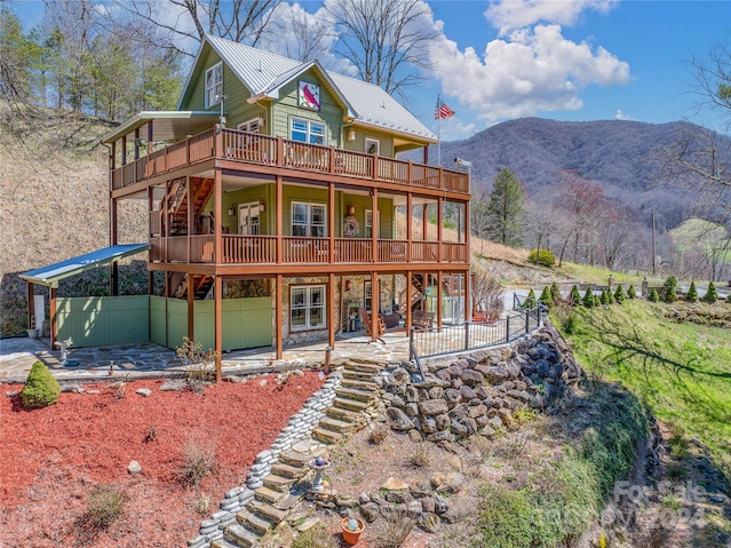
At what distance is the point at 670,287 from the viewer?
29900 mm

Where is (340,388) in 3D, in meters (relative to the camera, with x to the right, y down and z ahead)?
(-0.68, 3.08, 12.18)

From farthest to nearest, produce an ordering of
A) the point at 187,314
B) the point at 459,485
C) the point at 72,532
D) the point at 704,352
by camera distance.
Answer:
1. the point at 704,352
2. the point at 187,314
3. the point at 459,485
4. the point at 72,532

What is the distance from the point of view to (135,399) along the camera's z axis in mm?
10897

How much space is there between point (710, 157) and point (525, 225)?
1261 inches

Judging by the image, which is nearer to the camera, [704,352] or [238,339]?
[238,339]

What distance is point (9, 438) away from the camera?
9.29 metres

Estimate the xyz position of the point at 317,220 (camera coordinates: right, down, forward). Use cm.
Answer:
(-187, -210, 1763)

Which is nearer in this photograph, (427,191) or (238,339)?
(238,339)

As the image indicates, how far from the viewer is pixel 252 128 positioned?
16.9 m

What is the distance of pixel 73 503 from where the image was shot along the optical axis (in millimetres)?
8303

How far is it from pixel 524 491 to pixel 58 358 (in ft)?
43.6

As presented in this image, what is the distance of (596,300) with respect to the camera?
83.5 feet

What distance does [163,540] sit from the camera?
26.2 feet

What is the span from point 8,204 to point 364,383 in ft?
63.7

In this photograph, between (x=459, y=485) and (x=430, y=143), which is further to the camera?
(x=430, y=143)

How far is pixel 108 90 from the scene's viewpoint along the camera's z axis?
29955 mm

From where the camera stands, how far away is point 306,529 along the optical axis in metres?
8.63

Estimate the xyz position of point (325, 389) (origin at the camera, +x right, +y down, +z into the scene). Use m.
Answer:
(-1.07, 3.08, 12.06)

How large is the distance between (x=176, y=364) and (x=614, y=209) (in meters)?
62.4

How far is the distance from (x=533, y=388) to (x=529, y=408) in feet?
2.94

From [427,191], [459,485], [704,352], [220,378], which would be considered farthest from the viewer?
[704,352]

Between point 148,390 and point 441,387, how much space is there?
7599mm
